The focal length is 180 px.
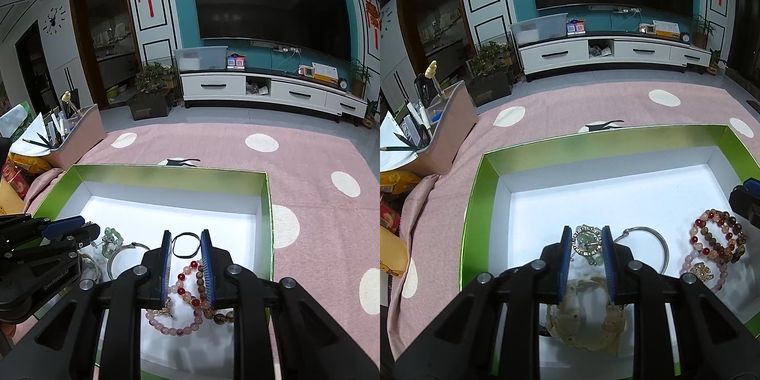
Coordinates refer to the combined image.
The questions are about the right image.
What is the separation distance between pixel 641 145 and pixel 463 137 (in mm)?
322

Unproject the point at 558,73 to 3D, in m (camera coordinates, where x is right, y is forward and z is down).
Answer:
(-0.133, 1.421, -1.080)

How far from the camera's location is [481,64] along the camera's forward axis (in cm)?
123.1

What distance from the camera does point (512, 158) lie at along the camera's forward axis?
0.17 meters

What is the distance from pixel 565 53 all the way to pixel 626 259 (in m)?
1.67

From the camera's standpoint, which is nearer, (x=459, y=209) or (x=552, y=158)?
(x=552, y=158)

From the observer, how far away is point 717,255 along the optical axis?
0.411 ft

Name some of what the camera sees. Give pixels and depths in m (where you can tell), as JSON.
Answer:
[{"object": "gold-rimmed jade pendant", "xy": [587, 240], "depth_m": 0.165}, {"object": "cream strap bracelet", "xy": [585, 330]}, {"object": "silver bangle", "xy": [659, 242]}, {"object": "pink organiser", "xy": [448, 125], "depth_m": 0.252}, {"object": "green box", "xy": [477, 204], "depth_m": 0.138}]

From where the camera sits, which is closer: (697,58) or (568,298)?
(568,298)

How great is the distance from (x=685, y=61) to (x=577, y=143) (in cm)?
205.9

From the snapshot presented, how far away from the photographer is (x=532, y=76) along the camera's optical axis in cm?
141.3

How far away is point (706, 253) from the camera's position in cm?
12.9

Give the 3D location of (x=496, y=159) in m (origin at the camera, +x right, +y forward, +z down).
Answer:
(-0.072, 0.162, -0.030)

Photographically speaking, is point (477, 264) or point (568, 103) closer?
point (477, 264)

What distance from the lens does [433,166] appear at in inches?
9.39

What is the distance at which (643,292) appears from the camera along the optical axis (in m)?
0.06

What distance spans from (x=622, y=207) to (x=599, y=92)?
258mm

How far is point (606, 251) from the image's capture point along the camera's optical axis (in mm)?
94
